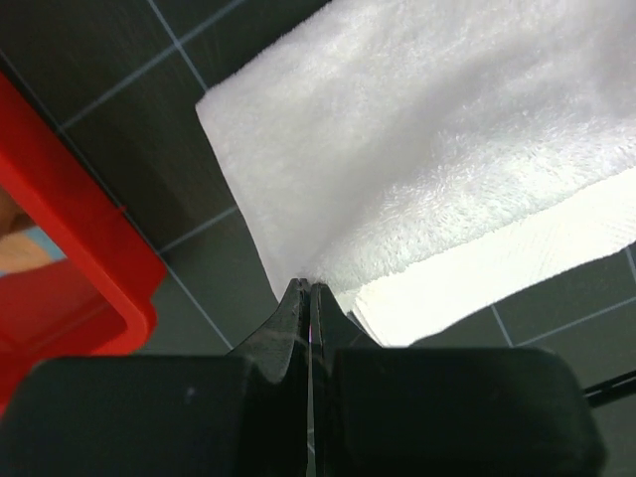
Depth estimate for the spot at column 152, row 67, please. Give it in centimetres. about 25.1 centimetres
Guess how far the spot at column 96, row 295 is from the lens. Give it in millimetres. about 305 millimetres
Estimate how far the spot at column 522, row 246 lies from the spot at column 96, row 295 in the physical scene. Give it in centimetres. about 32.4 centimetres
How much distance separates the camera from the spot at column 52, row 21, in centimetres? about 24.3 centimetres
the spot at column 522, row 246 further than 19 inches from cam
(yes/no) no
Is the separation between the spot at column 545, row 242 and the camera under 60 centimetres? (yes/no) yes
